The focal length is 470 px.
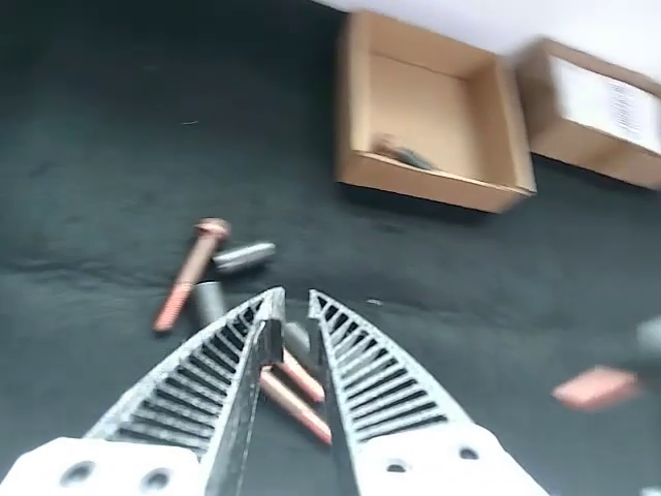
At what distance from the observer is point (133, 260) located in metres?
0.28

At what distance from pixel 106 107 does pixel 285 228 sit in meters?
0.14

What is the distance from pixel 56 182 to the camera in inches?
10.95

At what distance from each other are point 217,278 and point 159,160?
89 mm

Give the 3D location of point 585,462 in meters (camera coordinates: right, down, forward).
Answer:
(0.185, 0.153, 0.328)

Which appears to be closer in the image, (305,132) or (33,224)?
(33,224)

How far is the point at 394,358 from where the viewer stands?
0.10 m

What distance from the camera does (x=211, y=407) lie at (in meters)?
0.09

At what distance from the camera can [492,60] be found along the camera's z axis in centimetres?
45.1

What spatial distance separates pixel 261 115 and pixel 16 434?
25.3 cm

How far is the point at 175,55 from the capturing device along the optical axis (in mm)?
350

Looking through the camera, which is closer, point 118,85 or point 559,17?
point 118,85

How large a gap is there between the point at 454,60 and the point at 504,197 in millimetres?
150

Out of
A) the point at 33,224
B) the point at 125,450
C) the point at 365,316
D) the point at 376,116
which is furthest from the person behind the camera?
the point at 376,116

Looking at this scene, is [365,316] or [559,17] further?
[559,17]

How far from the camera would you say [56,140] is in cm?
28.9

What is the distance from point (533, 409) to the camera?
0.33 meters

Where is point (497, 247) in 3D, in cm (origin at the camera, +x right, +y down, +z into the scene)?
(14.5, 0.3, 38.6)

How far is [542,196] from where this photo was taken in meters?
0.43

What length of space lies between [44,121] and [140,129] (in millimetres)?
56

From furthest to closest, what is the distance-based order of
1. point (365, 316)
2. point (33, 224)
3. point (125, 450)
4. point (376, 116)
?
point (376, 116) > point (365, 316) > point (33, 224) > point (125, 450)

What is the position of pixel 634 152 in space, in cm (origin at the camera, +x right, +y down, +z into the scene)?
(30.3, -8.8, 45.4)

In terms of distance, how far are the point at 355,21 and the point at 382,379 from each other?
15.03 inches
